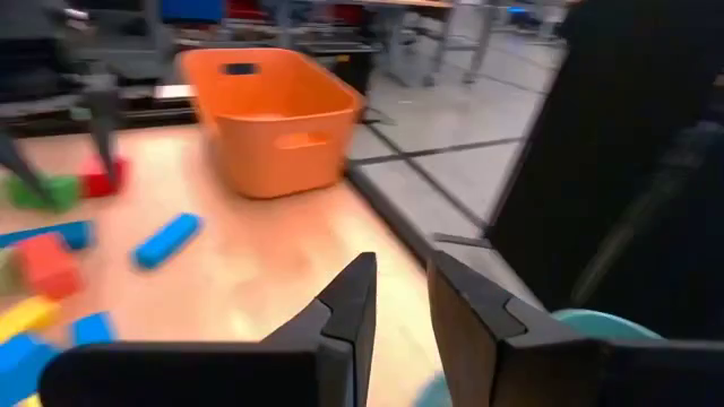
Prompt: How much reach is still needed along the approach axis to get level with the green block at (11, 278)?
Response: Still 184 millimeters.

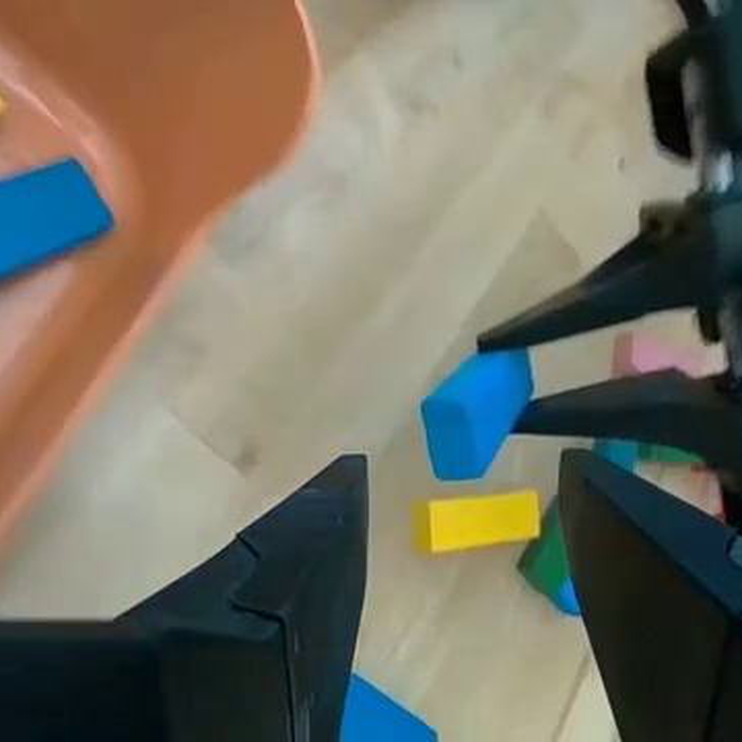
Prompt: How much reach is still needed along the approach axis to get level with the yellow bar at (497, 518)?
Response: Still 204 millimeters.

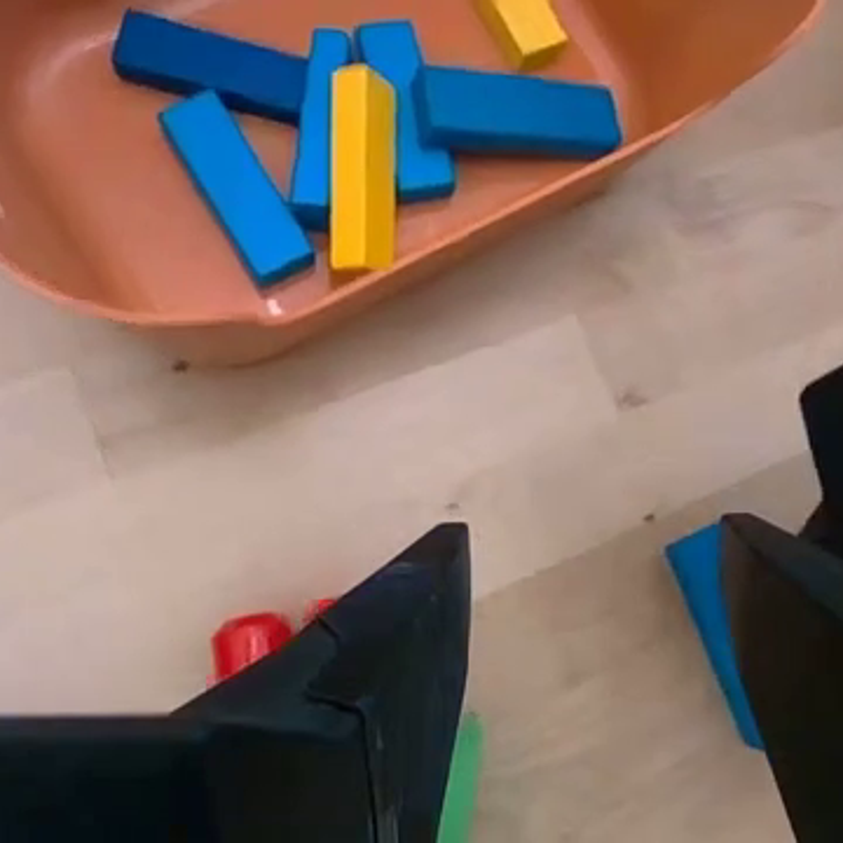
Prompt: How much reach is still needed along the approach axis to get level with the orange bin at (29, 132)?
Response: Still 201 millimeters.

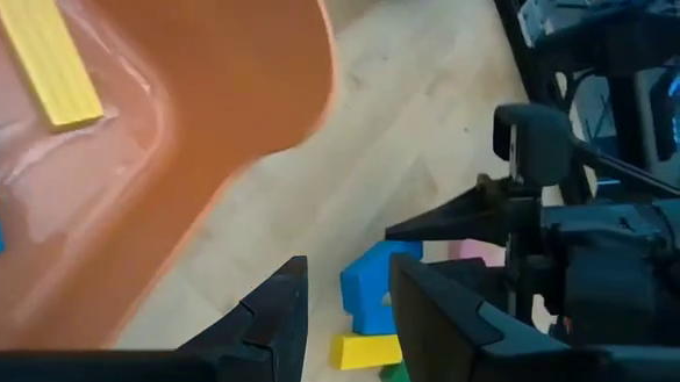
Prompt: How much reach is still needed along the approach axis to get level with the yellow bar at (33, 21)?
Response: Still 91 millimeters.

